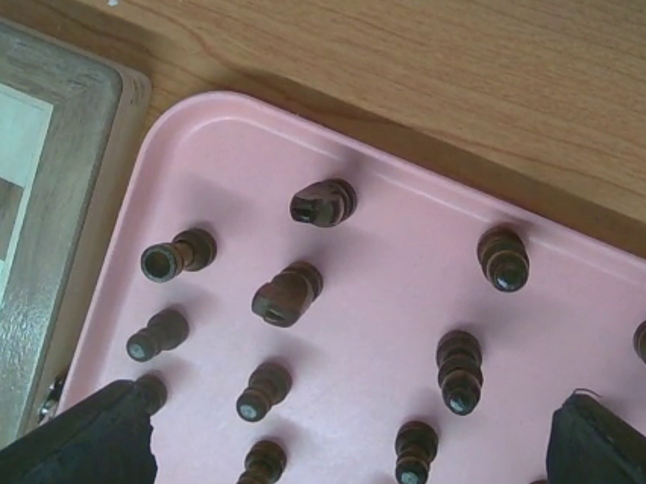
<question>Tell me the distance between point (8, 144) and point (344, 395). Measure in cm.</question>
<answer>15.9</answer>
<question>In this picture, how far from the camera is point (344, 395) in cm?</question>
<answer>23.4</answer>
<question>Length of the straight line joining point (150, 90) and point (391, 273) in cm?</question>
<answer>11.8</answer>
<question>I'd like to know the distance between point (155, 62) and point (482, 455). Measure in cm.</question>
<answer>19.7</answer>
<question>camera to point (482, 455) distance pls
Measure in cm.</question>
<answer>22.5</answer>
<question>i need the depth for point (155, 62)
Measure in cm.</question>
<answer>23.2</answer>
